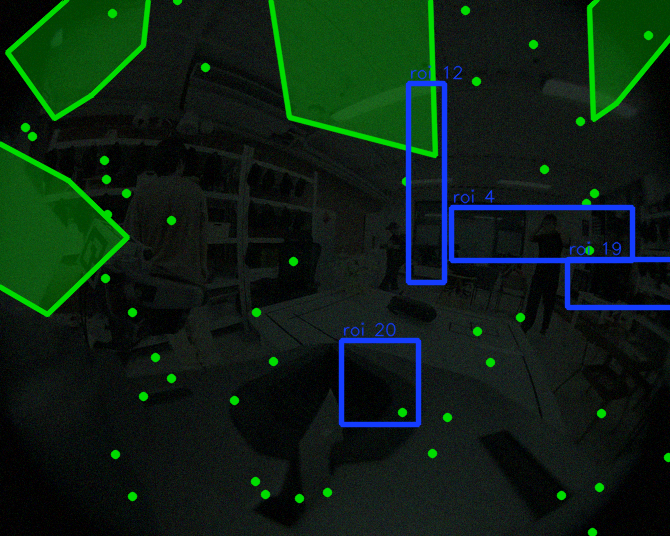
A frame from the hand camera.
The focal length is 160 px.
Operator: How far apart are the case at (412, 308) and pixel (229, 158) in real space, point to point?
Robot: about 196 cm
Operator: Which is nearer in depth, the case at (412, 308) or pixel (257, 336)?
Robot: the case at (412, 308)
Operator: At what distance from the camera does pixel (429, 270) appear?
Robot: about 464 cm
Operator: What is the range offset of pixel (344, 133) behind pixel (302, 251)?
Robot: about 47 cm
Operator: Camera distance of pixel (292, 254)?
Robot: about 175 cm
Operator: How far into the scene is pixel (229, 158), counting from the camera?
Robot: about 123 cm
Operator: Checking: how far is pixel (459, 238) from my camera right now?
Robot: about 393 cm
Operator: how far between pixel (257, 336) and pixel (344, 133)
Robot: about 325 cm
